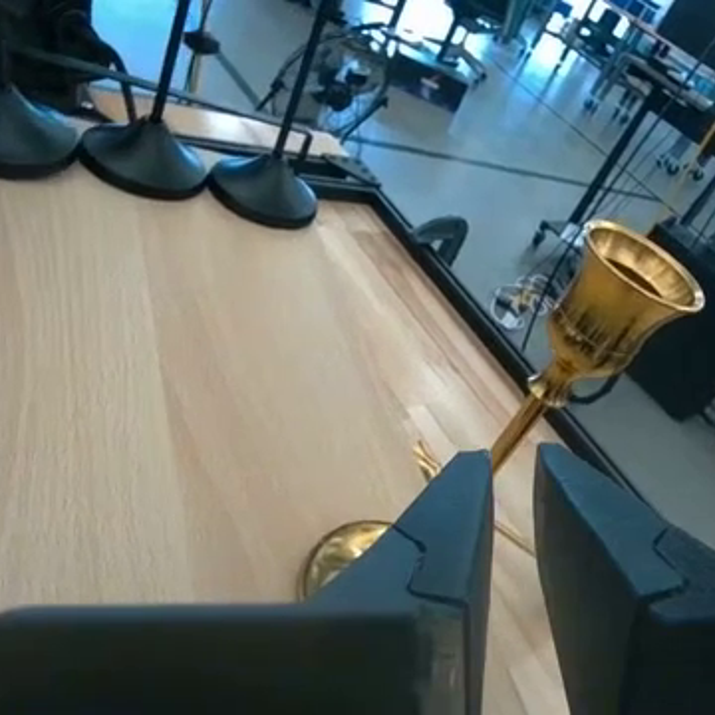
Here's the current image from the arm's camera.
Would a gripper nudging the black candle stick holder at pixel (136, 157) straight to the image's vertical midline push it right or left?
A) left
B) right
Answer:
B) right
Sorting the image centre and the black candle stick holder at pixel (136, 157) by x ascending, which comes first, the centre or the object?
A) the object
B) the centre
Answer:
A) the object
